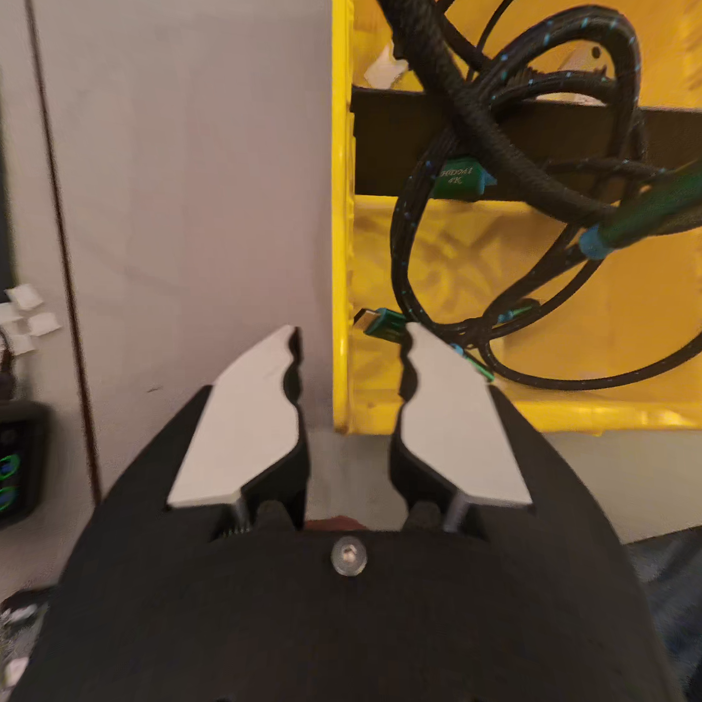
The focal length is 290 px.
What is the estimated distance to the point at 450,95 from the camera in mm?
70

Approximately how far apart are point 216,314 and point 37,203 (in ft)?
0.500

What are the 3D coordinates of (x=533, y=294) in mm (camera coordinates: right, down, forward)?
(125, -38, 202)

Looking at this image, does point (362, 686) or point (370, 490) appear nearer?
point (362, 686)

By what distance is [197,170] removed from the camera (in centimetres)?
20.5

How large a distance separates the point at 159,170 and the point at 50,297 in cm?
11.6

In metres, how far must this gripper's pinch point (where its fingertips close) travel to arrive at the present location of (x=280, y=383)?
0.060

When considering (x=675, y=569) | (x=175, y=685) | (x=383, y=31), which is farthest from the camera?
(x=675, y=569)

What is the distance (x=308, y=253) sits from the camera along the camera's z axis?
0.205m

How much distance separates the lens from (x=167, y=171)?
0.669ft

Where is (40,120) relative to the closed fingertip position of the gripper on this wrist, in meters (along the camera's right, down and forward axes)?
(-0.222, -0.154, 0.068)

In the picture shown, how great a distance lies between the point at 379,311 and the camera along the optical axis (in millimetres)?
147

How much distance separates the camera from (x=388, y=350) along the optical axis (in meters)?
0.201

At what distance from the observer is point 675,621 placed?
20.9cm

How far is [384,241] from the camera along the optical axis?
206mm

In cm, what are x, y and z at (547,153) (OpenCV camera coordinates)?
(9.9, -10.0, 14.9)

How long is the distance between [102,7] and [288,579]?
36.5 centimetres

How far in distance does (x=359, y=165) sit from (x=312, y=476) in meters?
0.192

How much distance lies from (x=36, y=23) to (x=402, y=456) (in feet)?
1.217

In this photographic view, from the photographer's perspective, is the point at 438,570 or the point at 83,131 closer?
the point at 438,570

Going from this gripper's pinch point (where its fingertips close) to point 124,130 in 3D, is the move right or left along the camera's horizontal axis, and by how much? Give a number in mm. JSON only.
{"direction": "left", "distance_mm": 157}

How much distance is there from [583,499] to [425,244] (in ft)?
0.594

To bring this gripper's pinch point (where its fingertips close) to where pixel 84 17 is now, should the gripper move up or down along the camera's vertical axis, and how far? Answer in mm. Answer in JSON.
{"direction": "up", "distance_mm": 226}

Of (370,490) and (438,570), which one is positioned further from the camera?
(370,490)

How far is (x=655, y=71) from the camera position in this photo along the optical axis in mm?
181

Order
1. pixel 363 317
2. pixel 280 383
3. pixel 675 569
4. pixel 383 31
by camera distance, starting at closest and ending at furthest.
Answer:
pixel 280 383, pixel 363 317, pixel 383 31, pixel 675 569

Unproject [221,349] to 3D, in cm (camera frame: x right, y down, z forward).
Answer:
(-8.7, -0.1, 19.8)
